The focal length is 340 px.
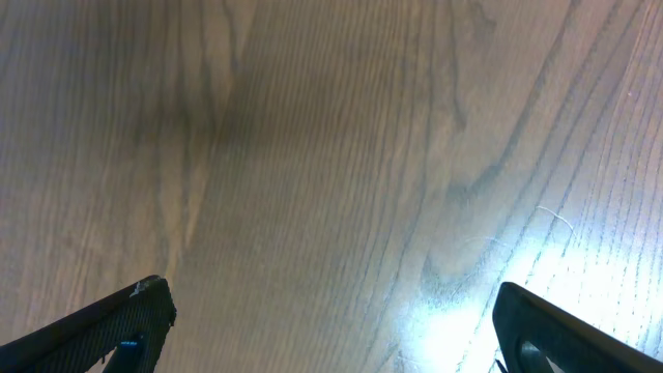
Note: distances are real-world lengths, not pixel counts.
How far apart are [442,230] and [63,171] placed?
1.022 feet

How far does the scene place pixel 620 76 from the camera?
0.795 feet

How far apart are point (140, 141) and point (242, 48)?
0.368 ft

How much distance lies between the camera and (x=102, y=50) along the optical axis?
0.272 metres

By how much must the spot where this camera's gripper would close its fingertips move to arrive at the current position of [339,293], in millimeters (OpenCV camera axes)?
(9, 50, 167)

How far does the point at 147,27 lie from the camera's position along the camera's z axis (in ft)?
0.881

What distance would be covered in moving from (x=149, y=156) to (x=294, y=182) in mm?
121

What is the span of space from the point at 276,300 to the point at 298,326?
27 millimetres

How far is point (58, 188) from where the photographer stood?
27.8 cm

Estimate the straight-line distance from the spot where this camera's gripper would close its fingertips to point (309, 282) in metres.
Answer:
0.174

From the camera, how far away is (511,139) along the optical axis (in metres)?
0.249

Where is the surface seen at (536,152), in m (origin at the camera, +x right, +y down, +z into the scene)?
(0.154, -0.024, 0.248)

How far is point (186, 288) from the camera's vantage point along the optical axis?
0.271 m

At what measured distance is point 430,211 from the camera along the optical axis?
255 mm

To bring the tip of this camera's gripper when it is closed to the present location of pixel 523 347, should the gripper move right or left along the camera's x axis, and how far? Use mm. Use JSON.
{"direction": "right", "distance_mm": 48}

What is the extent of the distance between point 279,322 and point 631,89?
1.035 feet

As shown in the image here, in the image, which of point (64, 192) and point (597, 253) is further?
point (64, 192)

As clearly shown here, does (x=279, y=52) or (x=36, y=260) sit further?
(x=36, y=260)

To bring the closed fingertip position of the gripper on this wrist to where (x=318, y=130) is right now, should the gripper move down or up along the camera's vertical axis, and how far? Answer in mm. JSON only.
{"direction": "up", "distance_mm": 77}

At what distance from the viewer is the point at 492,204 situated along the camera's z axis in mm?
251

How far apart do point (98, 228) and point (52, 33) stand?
0.543 ft

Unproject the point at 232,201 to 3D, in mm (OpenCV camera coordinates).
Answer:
(-76, 13, 266)

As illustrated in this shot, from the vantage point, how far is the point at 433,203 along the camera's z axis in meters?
0.255

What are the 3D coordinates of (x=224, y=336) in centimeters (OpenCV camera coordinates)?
(-8.4, 12.2, 27.0)

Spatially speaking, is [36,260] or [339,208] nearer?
[339,208]
